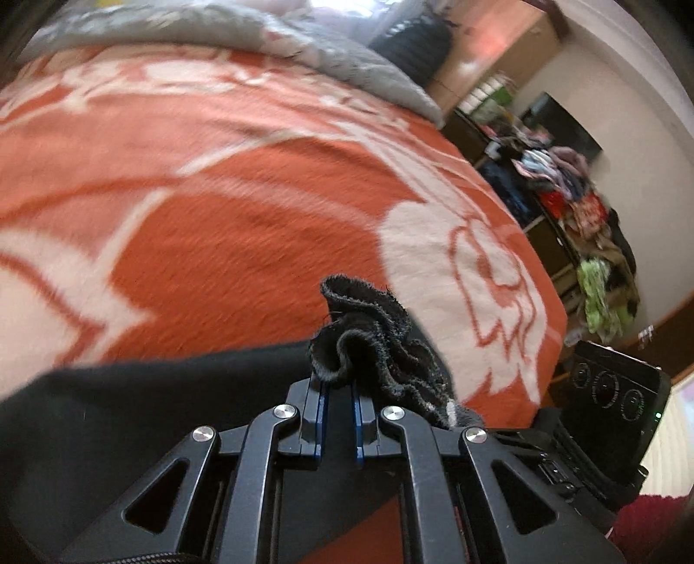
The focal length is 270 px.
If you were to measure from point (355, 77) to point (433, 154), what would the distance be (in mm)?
426

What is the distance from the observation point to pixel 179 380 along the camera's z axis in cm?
13.8

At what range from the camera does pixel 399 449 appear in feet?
0.224

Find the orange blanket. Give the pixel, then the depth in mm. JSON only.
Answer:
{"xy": [226, 226], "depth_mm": 236}

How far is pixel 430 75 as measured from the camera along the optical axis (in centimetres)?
168.1

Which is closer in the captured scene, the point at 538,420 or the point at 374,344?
the point at 374,344

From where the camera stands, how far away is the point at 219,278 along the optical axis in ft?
0.681

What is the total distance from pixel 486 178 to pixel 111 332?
2.291m

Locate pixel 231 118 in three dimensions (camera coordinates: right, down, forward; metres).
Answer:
(-0.170, -0.272, 0.328)

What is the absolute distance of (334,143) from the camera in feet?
1.384

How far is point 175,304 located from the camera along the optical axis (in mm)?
178

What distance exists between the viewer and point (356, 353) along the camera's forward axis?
9.7 centimetres

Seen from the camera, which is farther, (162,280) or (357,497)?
(162,280)

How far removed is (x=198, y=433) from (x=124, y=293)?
6.41 inches

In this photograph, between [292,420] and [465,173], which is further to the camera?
[465,173]

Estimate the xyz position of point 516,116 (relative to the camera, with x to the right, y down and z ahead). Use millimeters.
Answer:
(1545, -1546, 1580)

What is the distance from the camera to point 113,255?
0.164m

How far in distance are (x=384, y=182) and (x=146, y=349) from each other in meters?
0.422
